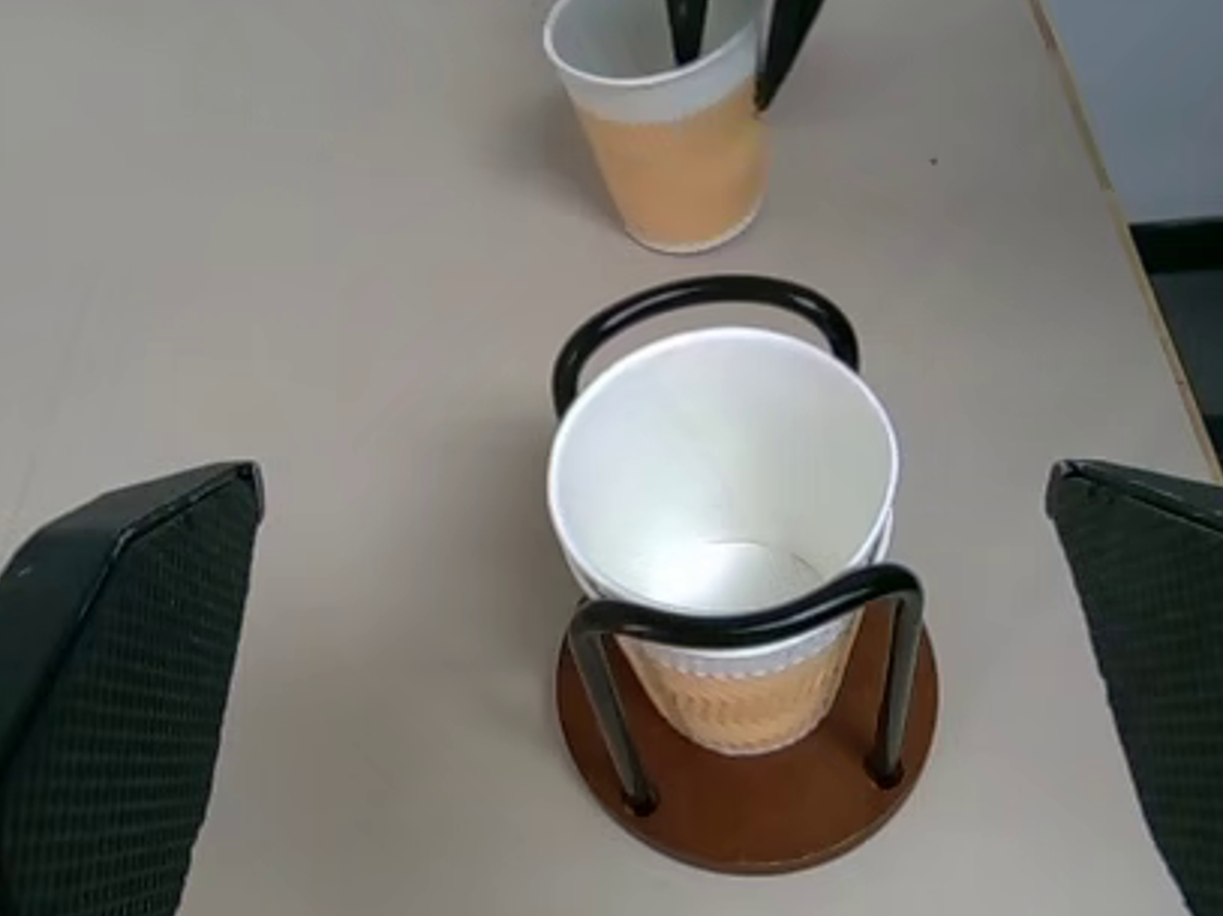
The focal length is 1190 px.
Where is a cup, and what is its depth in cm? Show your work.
Position in the image: (671, 130)
Opposite edges: (572, 102), (752, 102)
Size in pixels = 752 − 572 = 180 px
Physical size ≈ 5.8 cm
Distance from the camera = focal length × physical size / size in pixels = 1190 × 5.8 / 180 = 38.3 cm
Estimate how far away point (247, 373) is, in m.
0.436
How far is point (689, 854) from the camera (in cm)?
30.3
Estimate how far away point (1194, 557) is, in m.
0.082
